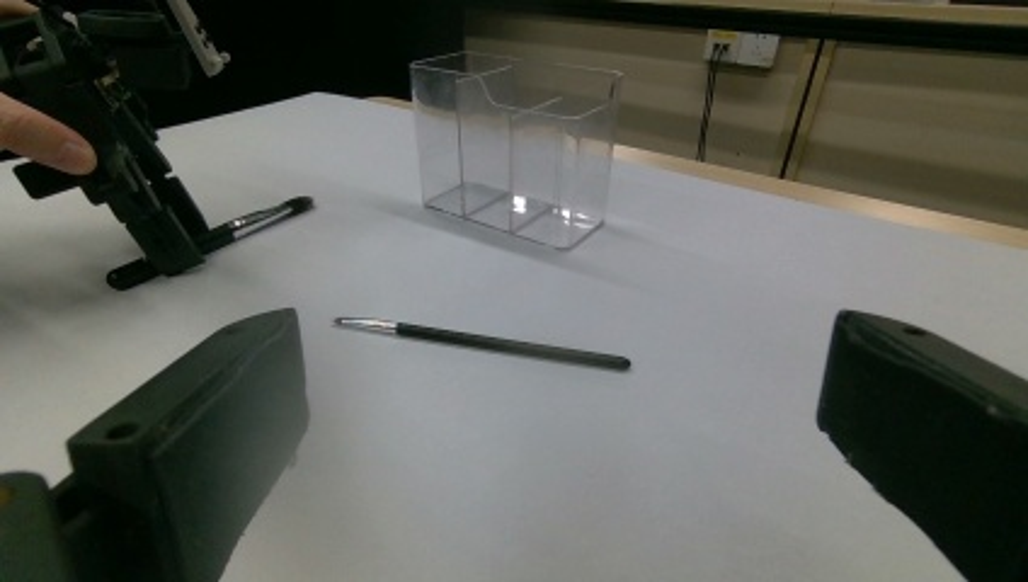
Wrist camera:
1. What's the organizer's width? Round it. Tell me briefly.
Looks like 13 cm.
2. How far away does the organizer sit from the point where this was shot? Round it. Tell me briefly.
Close to 31 cm.
